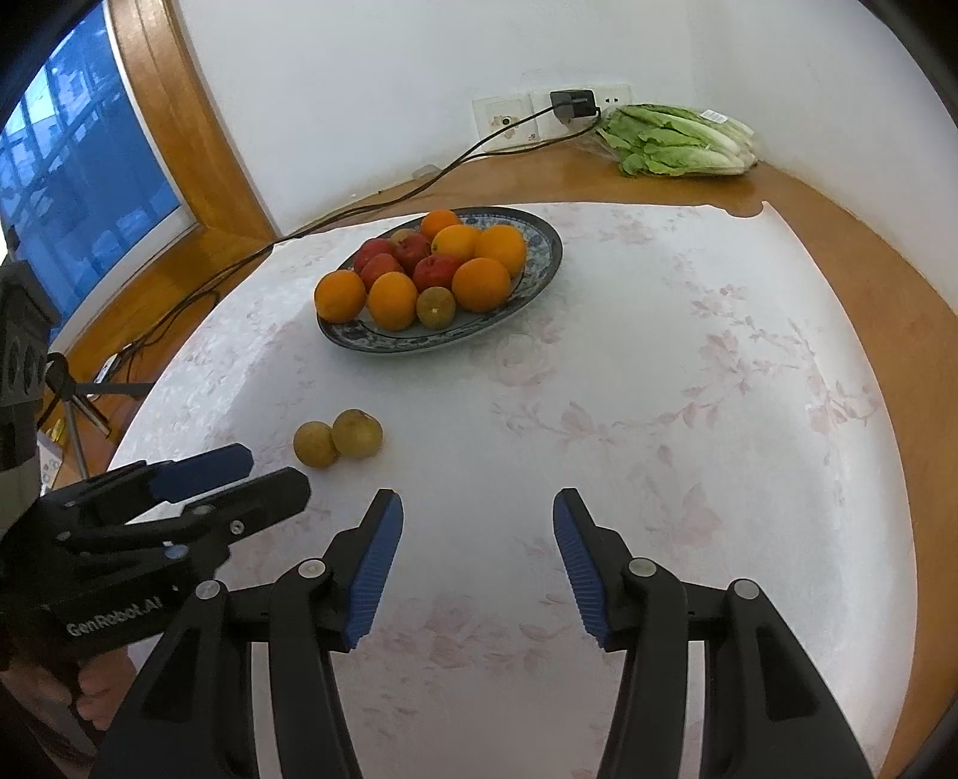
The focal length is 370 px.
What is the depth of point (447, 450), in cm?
17.1
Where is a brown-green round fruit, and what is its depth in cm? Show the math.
Pixel: (357, 434)
Edges: (357, 409), (357, 458)
Apparent size = 458 - 409 = 49 px
Real size ≈ 2.3 cm
Distance = focal length · real size / apparent size = 370 · 2.3 / 49 = 17.4 cm
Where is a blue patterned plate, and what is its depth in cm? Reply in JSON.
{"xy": [360, 334], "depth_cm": 22.6}
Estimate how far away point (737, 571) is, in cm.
10.6
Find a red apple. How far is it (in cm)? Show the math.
Pixel: (384, 263)
Edges: (361, 279), (396, 259)
Apparent size = √((396 - 361)² + (279 - 259)²) = 40 px
Real size ≈ 2.6 cm
Distance = focal length · real size / apparent size = 370 · 2.6 / 40 = 24.1 cm
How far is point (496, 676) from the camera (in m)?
0.108
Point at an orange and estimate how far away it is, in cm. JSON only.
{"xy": [340, 293], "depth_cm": 21.5}
